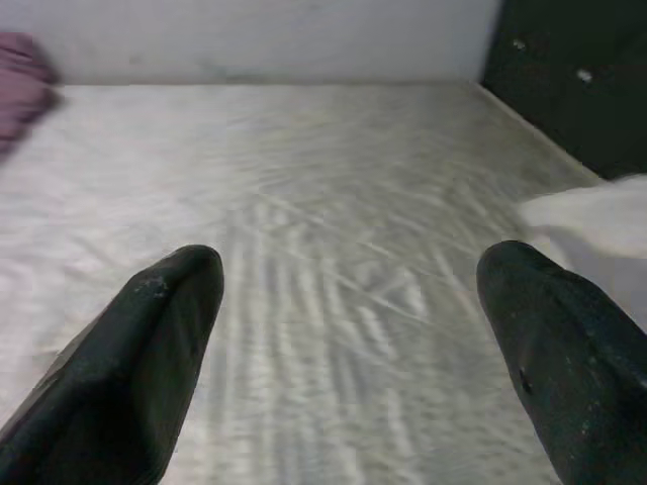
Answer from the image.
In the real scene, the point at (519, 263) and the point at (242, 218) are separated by 66.4 cm, point to point.
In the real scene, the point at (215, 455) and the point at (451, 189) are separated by 63.6 cm, point to point.
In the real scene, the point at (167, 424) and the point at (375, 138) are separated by 95.6 cm, point to point.
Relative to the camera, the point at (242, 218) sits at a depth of 72.4 cm.
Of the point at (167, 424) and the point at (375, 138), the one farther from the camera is the point at (375, 138).
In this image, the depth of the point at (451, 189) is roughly 82.9 cm.
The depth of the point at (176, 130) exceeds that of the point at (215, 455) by 53.7 cm.
